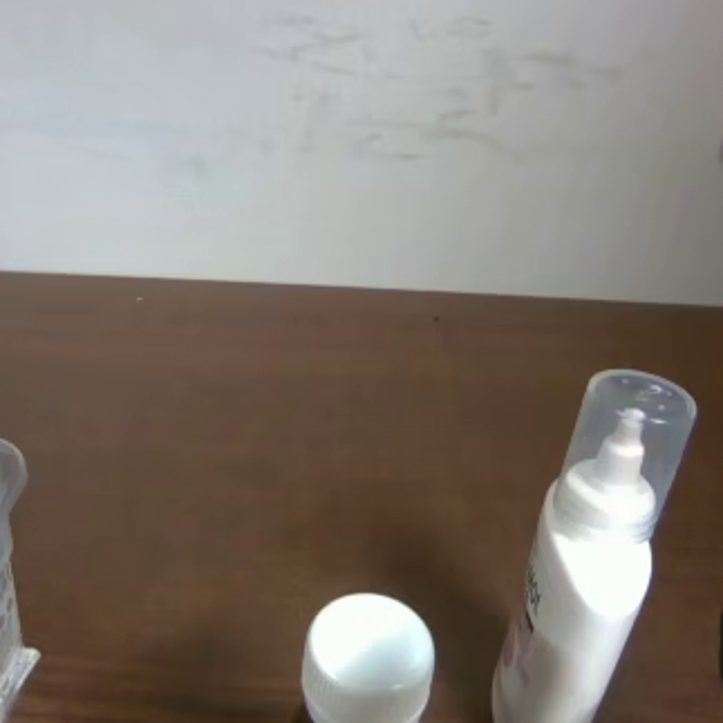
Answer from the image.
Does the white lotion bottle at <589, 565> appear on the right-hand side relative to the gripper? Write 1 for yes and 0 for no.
1

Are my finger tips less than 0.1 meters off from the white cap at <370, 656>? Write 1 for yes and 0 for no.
1

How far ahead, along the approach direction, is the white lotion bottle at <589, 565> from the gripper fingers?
Approximately 98 millimeters.

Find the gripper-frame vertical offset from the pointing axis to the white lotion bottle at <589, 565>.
Down: 68 millimeters.

